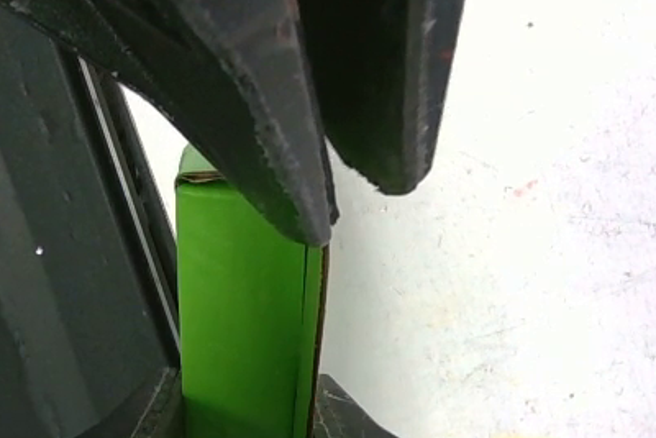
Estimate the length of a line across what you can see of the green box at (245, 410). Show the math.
True span ≈ 2.4 cm
Endpoints: (187, 412), (310, 408)
Span in the image = √((310 − 187)² + (412 − 408)²) = 123 px
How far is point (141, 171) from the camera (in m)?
0.247
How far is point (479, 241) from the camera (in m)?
0.229
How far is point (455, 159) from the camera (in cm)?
22.3
